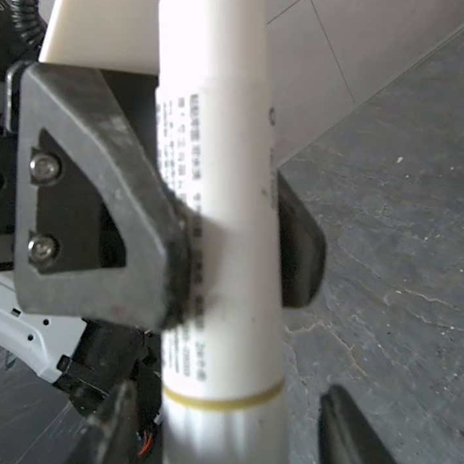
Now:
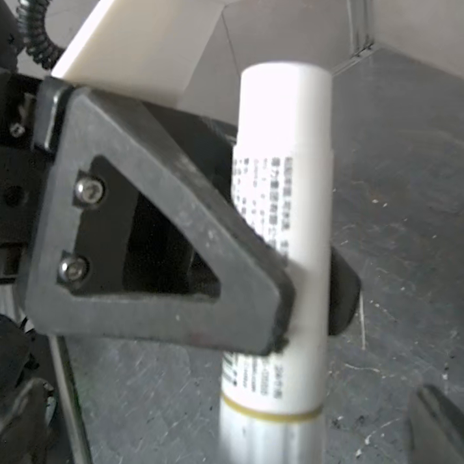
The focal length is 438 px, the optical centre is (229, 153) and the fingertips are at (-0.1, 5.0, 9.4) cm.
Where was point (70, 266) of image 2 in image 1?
[37, 245]
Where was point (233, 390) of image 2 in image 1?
[168, 374]
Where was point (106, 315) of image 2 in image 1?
[61, 292]
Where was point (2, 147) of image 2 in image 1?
out of view
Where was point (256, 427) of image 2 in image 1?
[193, 416]
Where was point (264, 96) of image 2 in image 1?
[177, 28]
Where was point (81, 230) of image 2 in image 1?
[41, 208]
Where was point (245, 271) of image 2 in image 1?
[139, 230]
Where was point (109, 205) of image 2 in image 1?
[68, 181]
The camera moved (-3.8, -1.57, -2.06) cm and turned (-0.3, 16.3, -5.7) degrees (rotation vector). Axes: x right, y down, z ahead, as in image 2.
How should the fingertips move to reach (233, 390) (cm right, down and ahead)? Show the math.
Match in image 1: (168, 374)
Lens distortion: small
Without the rotation = (168, 374) rotated by (0.3, -16.3, 5.7) degrees = (8, 377)
Parallax in x = 8 − 233 = -225 px
Pixels from centre = 8 − 229 = -221 px
Depth = (focal length × move right − pixels from centre × move ahead) / parallax = (438 × (-3.8) − (-221) × (-2.06)) / (-225) = (-1664.4 − 455.26) / (-225) = -2119.66 / (-225) = 9.4 cm
Right of the camera ≈ 0.1 cm
Down from the camera ≈ 4.8 cm
From the fingertips = (right, down, depth) − fingertips = (0.1, 4.8, 9.4) − (-0.1, 5.0, 9.4) = (0.2, -0.2, 0.0) cm
Is that point where the fingertips would close? yes
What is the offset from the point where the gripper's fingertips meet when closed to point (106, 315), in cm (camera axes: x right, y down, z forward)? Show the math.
Match in image 1: (61, 292)
Lens distortion: small
Without the rotation = (61, 292) rotated by (0.3, -16.3, 5.7) degrees = (-120, 287)
Parallax in x = -120 − 106 = -226 px
Pixels from centre = -120 − 229 = -349 px
Depth = (focal length × move right − pixels from centre × move ahead) / parallax = (438 × (-3.8) − (-349) × (-2.06)) / (-226) = (-1664.4 − 718.94) / (-226) = -2383.34 / (-226) = 10.5 cm
Right of the camera ≈ -2.9 cm
Down from the camera ≈ 3.6 cm
From the fingertips = (right, down, depth) − fingertips = (-2.9, 3.6, 10.5) − (-0.1, 5.0, 9.4) = (-2.8, -1.4, 1.1) cm
Is that point where the fingertips would close? no
